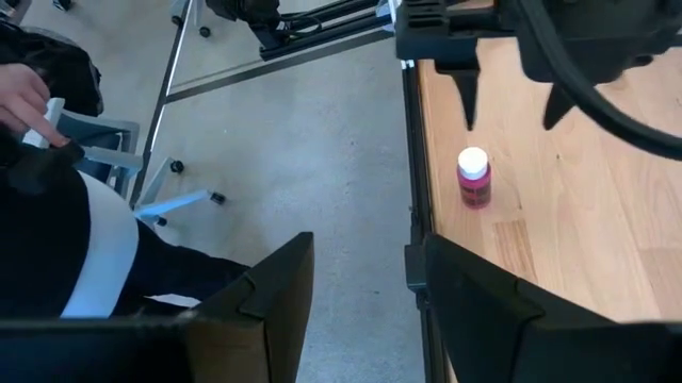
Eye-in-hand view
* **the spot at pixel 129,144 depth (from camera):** 4.5 feet
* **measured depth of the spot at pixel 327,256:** 4.5 feet
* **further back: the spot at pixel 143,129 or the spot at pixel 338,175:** The spot at pixel 143,129
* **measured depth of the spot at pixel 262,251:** 4.9 feet
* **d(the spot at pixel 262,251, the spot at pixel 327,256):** 1.0 feet
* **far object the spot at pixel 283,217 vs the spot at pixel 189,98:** The spot at pixel 189,98
